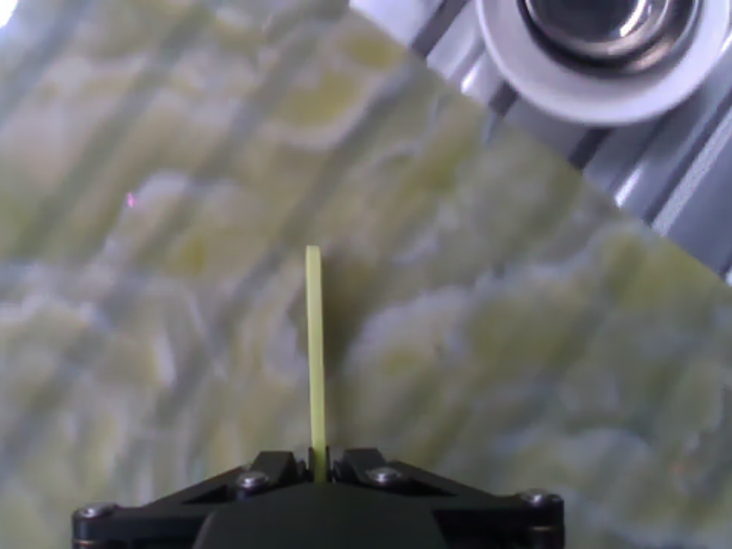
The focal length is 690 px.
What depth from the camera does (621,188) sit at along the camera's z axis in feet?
0.946

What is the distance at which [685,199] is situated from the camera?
0.292m

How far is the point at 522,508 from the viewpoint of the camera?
12.0 cm

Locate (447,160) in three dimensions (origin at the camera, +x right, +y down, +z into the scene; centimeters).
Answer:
(3.3, -4.6, 27.8)

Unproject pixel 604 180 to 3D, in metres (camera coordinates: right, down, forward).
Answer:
(0.097, -0.038, 0.288)

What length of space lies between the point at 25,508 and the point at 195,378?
3.15 inches

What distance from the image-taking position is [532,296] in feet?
0.923

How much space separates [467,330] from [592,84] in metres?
0.106

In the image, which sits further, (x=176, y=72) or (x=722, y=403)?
(x=722, y=403)

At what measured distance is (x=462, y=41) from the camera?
11.09 inches

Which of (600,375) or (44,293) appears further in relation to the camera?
(600,375)

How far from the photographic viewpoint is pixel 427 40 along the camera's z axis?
11.02 inches

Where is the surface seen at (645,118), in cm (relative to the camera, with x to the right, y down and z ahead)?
(10.7, -6.0, 27.0)

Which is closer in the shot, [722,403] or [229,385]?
[229,385]

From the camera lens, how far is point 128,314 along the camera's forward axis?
264 mm

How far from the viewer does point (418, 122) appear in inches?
10.92

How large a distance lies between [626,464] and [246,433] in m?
0.153

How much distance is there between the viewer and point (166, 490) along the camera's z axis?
26.4cm

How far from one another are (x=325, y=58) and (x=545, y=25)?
0.085 m

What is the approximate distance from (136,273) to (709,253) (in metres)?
0.232

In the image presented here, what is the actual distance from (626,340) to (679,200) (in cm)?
6.2
